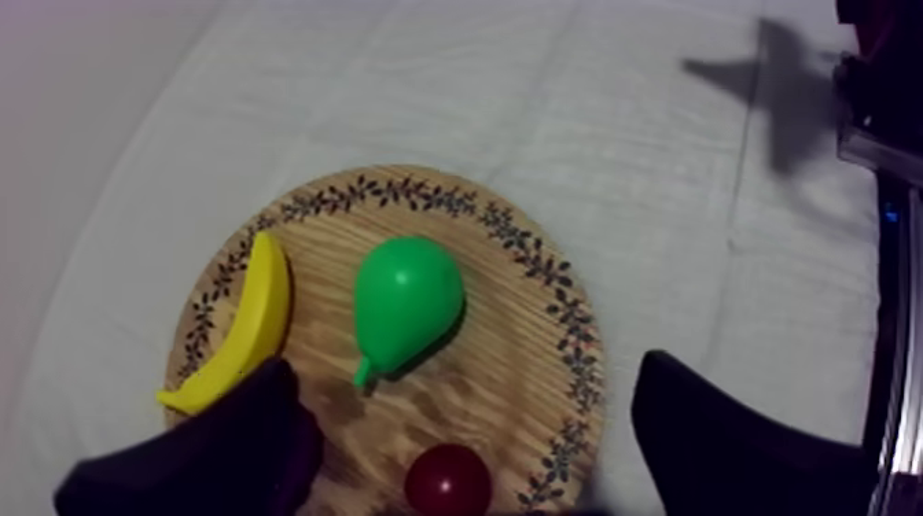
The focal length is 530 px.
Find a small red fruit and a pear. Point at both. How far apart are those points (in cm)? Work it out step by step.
Small red fruit: pixel (449, 482), depth ≈ 27.6 cm
Pear: pixel (405, 297), depth ≈ 31.1 cm
Offset in the image plane ≈ 10.5 cm
Depth offset = 31.1 − 27.6 = 3.5 cm
Distance = √(offset in the image plane² + depth offset²) = √(10.5² + 3.5²) = 11.1 cm
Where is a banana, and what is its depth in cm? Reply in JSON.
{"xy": [242, 330], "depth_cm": 34.7}
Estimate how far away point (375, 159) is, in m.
0.430
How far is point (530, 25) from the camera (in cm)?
45.7
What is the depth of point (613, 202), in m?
0.371
